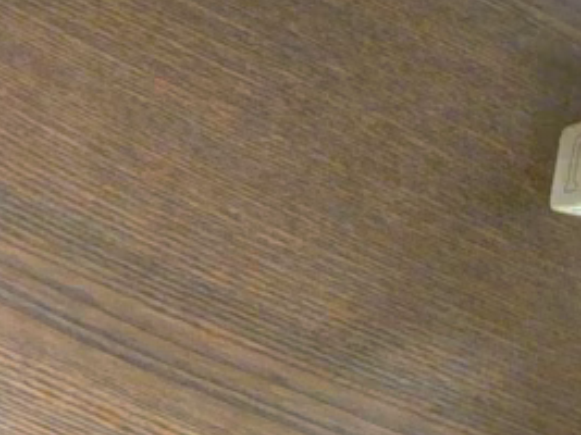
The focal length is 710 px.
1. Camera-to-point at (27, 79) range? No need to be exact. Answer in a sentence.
Along the camera's viewing axis, the point at (27, 79) is 234 mm out.
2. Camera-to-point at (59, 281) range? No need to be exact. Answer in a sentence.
Along the camera's viewing axis, the point at (59, 281) is 232 mm out.
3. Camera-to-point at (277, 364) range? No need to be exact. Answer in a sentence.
Along the camera's viewing axis, the point at (277, 364) is 239 mm out.
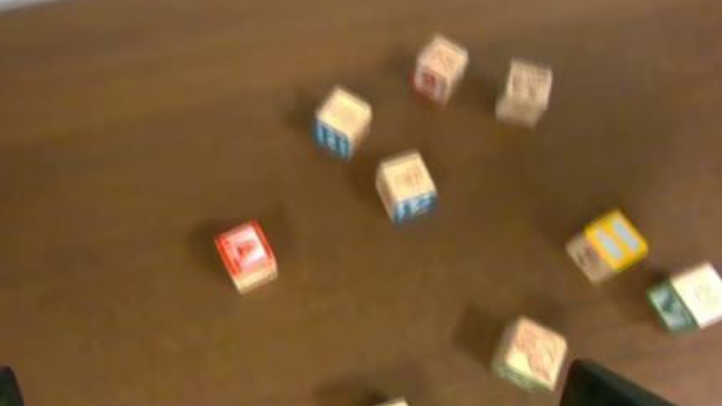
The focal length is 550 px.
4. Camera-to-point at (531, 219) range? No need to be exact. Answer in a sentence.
Along the camera's viewing axis, the point at (531, 219) is 412 mm out.
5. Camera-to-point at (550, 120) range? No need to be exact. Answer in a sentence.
Along the camera's viewing axis, the point at (550, 120) is 448 mm out.
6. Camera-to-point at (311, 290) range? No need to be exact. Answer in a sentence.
Along the camera's viewing axis, the point at (311, 290) is 375 mm out.
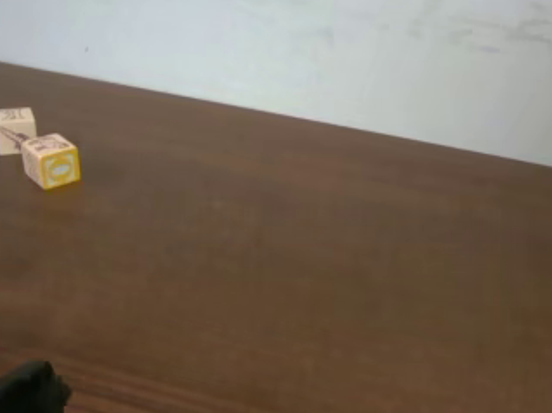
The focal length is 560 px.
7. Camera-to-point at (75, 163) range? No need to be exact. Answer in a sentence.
Along the camera's viewing axis, the point at (75, 163) is 462 mm out.
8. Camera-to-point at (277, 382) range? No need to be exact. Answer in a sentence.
Along the camera's viewing axis, the point at (277, 382) is 313 mm out.
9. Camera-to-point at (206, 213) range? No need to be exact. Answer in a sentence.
Along the camera's viewing axis, the point at (206, 213) is 448 mm out.
